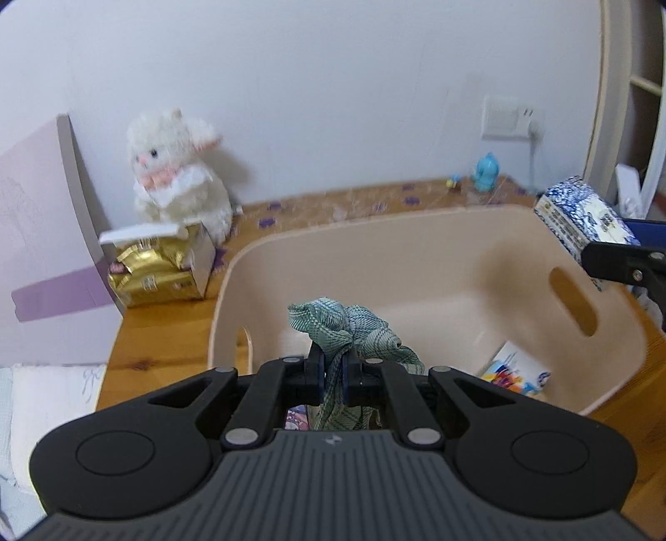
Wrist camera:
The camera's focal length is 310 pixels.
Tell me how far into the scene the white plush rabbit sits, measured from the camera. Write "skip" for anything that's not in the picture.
392 millimetres

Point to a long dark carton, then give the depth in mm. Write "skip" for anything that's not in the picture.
skip

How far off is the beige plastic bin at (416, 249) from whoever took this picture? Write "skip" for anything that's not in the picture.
288 millimetres

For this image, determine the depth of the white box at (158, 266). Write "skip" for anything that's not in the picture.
358 millimetres

